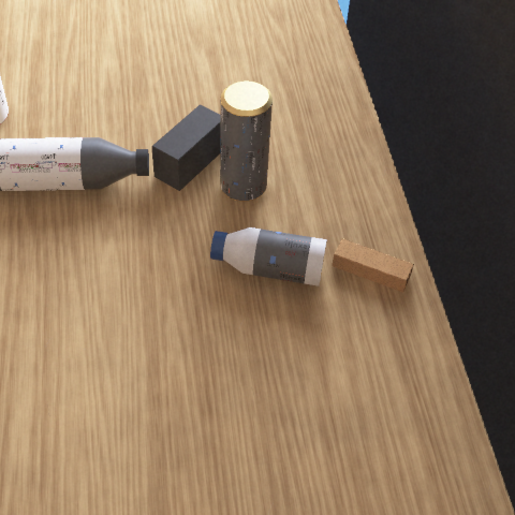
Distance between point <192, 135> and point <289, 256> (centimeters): 19.6 centimeters
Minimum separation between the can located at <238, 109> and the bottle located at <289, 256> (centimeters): 6.4 centimeters
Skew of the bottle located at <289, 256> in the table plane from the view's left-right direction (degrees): 10°
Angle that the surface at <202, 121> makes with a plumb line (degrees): 90°
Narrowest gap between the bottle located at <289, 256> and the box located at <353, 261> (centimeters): 0.9 centimeters
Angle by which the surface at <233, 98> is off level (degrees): 0°
